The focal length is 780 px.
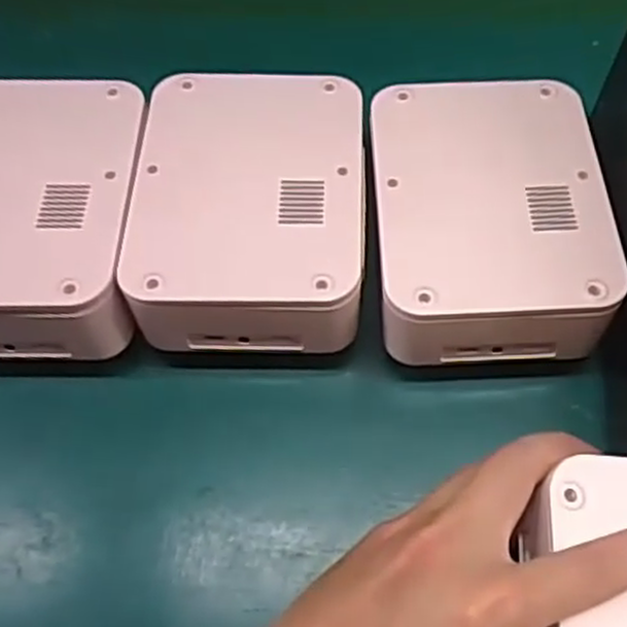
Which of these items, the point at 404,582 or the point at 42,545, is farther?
the point at 42,545

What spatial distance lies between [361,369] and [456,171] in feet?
0.326

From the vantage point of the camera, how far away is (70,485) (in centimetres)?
34.7

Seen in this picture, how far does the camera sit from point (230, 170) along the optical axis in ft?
1.121

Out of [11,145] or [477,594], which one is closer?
[477,594]

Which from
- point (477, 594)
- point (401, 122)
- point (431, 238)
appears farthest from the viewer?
point (401, 122)

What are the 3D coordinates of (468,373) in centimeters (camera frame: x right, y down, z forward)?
(7.3, 2.8, 36.1)

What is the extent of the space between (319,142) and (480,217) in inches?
3.13

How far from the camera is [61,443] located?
0.354 metres

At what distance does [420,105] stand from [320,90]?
47 mm

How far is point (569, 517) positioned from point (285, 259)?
14.5cm

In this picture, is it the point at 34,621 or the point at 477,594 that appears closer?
the point at 477,594

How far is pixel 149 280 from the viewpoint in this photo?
31.4 cm

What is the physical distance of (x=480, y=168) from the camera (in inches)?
13.25

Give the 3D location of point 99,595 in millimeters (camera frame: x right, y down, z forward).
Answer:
(-88, 116, 326)

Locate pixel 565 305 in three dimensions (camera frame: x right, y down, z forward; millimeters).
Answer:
(99, -3, 302)

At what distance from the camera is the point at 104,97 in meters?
0.367

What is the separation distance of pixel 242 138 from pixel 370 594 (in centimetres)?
20.3

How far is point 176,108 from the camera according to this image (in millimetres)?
361

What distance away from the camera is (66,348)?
0.333m

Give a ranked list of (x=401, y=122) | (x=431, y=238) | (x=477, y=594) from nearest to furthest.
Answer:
(x=477, y=594)
(x=431, y=238)
(x=401, y=122)

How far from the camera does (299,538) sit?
13.02 inches

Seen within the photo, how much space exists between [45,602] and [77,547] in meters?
0.024
